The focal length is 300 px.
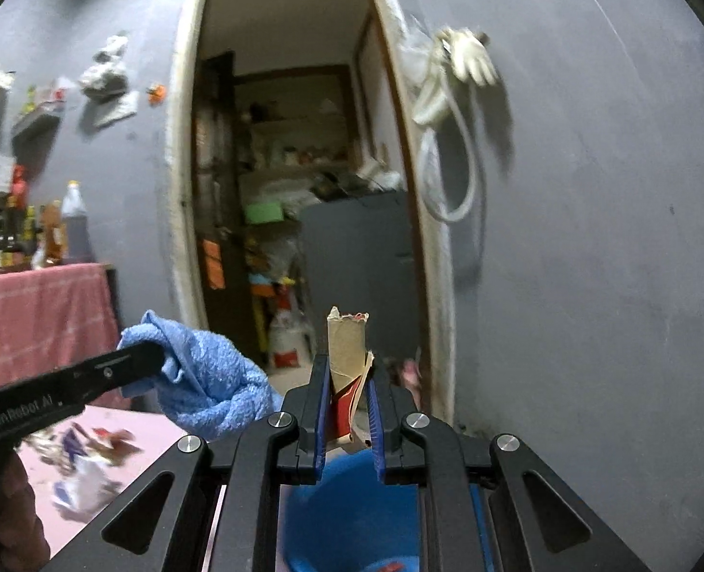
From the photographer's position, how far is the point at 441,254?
32.17 inches

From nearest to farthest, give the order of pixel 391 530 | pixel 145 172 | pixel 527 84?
pixel 391 530 → pixel 527 84 → pixel 145 172

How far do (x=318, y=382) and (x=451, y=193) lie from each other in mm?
803

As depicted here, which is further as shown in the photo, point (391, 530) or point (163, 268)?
point (163, 268)

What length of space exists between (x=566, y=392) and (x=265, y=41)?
2289mm

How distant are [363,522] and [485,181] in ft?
2.653

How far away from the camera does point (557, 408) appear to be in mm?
505

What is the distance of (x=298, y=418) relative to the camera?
7.6 cm

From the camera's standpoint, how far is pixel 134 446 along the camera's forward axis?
0.255 metres

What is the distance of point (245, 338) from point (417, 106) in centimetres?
139.8

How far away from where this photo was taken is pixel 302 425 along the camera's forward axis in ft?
0.236

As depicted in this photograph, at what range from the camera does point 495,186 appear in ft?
2.194

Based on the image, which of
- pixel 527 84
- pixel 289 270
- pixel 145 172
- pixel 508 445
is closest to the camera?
pixel 508 445

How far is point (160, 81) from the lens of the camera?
609 millimetres

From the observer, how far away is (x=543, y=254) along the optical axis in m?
0.540

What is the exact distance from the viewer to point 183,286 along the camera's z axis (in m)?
0.717

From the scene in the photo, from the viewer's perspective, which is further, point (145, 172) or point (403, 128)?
point (403, 128)

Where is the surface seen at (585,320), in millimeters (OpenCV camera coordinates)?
(445, 66, 431)

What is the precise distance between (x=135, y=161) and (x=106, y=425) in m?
0.724

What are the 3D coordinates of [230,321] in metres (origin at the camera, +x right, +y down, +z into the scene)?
(-0.670, 0.197, 1.527)

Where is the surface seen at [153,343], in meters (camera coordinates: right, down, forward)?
(-0.103, 0.030, 0.127)

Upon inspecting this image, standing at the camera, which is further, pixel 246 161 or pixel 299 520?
pixel 246 161

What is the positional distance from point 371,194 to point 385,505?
1066 millimetres
